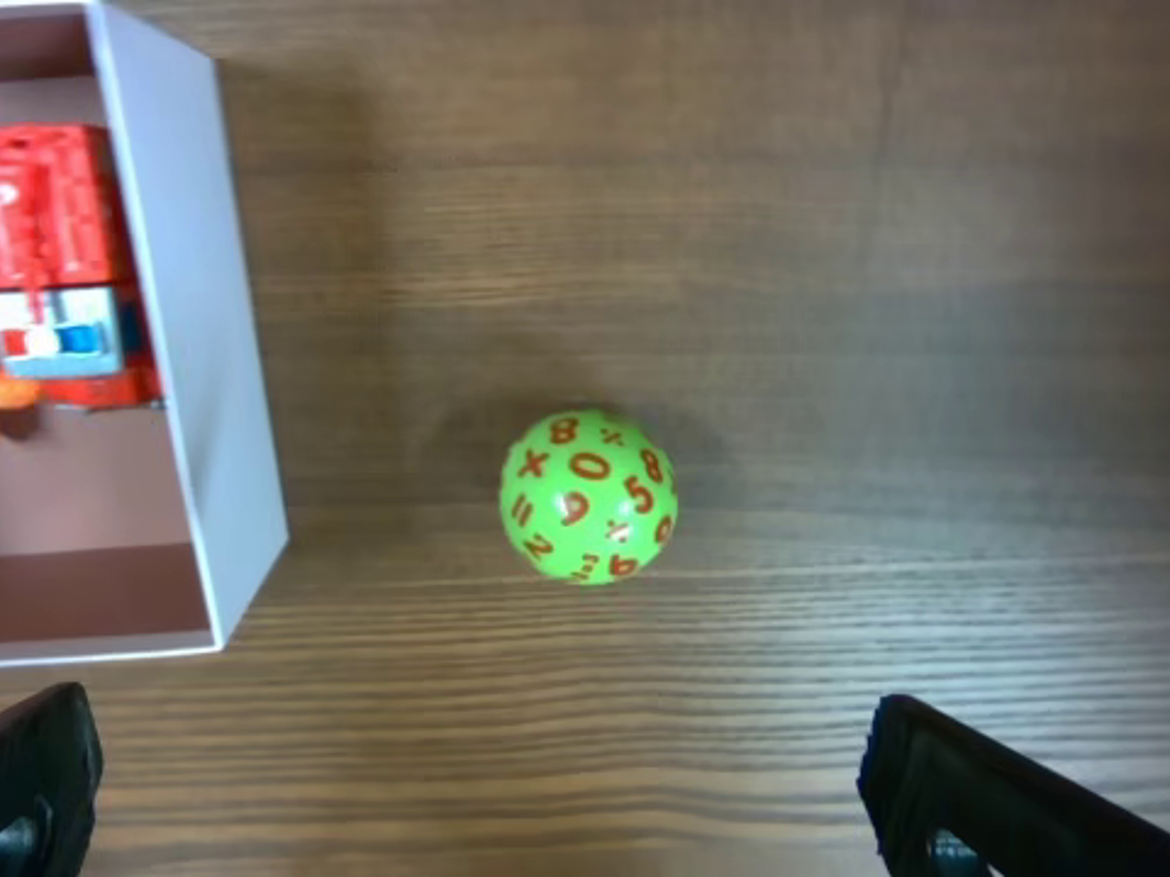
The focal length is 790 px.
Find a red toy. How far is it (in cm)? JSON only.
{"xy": [28, 171], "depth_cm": 23.1}
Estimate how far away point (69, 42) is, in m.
0.24
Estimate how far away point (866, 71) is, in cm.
29.1
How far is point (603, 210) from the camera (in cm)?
30.4
